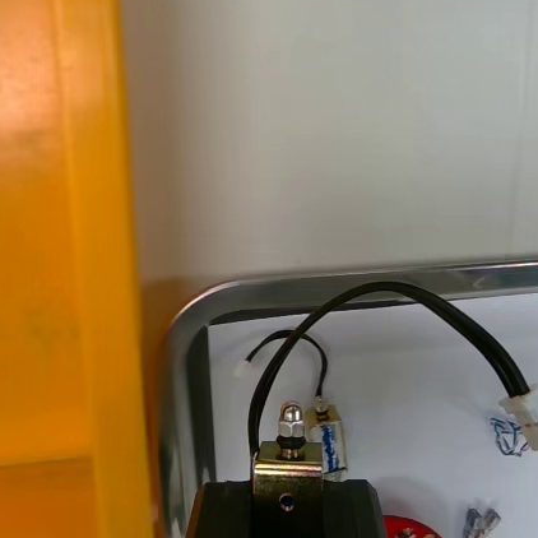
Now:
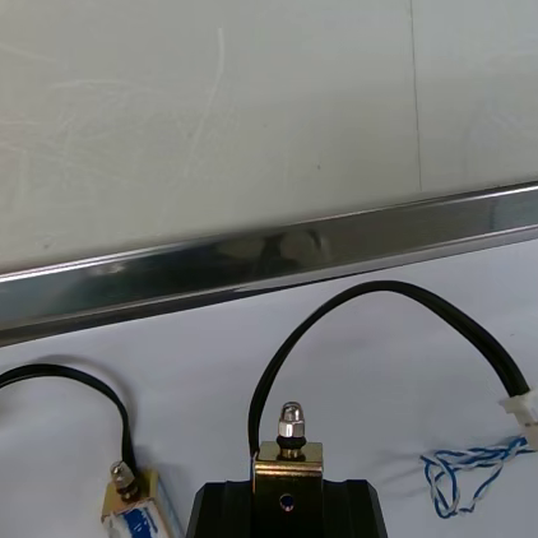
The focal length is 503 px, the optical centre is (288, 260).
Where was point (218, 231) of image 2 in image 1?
[391, 264]
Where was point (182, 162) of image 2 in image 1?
[379, 222]
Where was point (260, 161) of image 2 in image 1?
[421, 225]
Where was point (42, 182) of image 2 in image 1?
[303, 226]
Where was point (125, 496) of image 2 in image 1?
[319, 417]
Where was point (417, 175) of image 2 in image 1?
[507, 242]
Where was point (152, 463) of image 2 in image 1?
[330, 401]
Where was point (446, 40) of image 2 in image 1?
[534, 164]
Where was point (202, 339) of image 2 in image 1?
[372, 327]
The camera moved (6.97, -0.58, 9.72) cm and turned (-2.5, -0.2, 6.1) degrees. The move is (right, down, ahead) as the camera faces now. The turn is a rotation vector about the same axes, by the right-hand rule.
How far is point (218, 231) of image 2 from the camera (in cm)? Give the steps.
Same point in image 1: (391, 264)
Lens distortion: small
Corrected for the turn = (391, 264) rotated by (2.5, 0.2, -6.1) degrees = (392, 231)
Shift in x = 392 - 218 = 174 px
Pixels from centre = 392 - 288 = 104 px
Depth = (focal length * move right - pixels from centre * move ahead) / shift = (503 * 6.97 - 104 * 9.72) / 174 = (3505.91 - 1010.88) / 174 = 2495.03 / 174 = 14.3 cm
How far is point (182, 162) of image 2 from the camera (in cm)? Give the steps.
Same point in image 1: (379, 222)
Lens distortion: small
Corrected for the turn = (379, 222) rotated by (2.5, 0.2, -6.1) degrees = (375, 190)
Shift in x = 375 - 182 = 193 px
Pixels from centre = 375 - 288 = 87 px
Depth = (focal length * move right - pixels from centre * move ahead) / shift = (503 * 6.97 - 87 * 9.72) / 193 = (3505.91 - 845.64) / 193 = 2660.27 / 193 = 13.8 cm
